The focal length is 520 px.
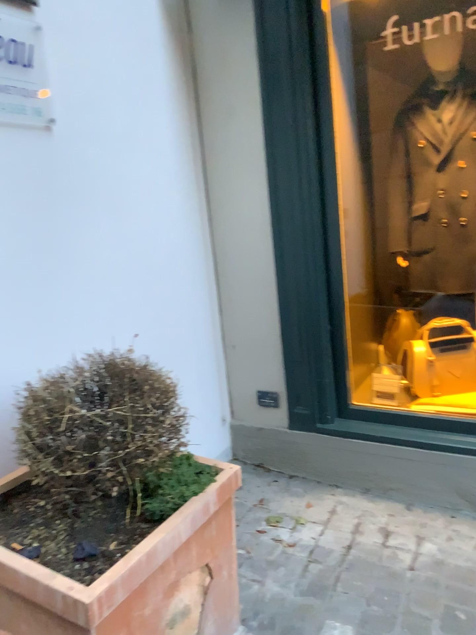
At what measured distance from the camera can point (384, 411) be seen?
224 cm

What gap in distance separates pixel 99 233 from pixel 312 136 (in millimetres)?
959

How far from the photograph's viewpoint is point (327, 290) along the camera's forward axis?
225 cm

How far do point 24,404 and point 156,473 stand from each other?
361 millimetres

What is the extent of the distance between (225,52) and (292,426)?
167 cm

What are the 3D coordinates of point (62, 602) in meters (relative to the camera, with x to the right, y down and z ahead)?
(-0.32, 0.54, 0.97)

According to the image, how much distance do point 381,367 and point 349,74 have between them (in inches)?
81.4

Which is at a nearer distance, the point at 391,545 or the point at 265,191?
the point at 391,545

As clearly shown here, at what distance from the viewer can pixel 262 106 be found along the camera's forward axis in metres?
2.19

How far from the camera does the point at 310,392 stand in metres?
2.37

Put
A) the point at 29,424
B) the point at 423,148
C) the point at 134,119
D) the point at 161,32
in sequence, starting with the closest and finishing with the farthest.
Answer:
the point at 29,424 → the point at 134,119 → the point at 161,32 → the point at 423,148

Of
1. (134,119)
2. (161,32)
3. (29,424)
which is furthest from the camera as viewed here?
(161,32)

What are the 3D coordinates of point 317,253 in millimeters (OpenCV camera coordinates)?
(343, -245, 2236)

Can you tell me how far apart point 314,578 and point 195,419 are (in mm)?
891

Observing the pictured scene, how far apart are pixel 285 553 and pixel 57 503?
0.93 metres

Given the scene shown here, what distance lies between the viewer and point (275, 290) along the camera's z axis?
2.33 metres

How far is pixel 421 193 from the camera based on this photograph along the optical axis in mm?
2445

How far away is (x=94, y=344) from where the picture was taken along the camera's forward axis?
183cm

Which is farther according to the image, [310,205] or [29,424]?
[310,205]

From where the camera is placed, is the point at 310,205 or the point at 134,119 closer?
the point at 134,119

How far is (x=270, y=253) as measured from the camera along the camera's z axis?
232 centimetres

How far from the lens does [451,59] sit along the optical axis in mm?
3104

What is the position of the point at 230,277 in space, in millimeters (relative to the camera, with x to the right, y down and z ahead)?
(-30, -152, 2441)
